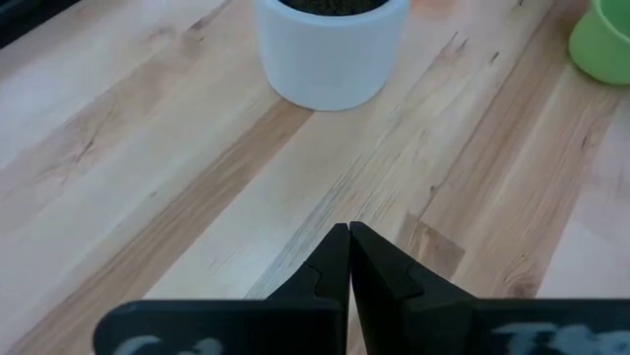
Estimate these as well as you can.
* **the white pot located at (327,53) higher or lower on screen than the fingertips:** higher
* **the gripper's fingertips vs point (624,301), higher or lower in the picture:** higher
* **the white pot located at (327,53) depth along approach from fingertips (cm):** 9.7
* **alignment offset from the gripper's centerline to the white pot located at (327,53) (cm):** left 0.5, then up 6.1
